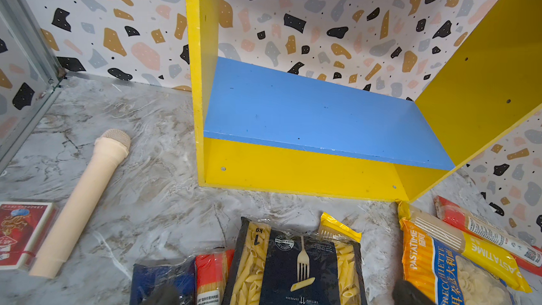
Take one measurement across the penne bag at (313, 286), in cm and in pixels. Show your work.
Actual size ~ 19.8 cm
Opposite edges: (227, 286), (363, 286)
Apparent size = 363 - 227 = 136 px
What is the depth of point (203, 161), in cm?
36.7
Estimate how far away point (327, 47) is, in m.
0.550
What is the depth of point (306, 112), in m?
0.409
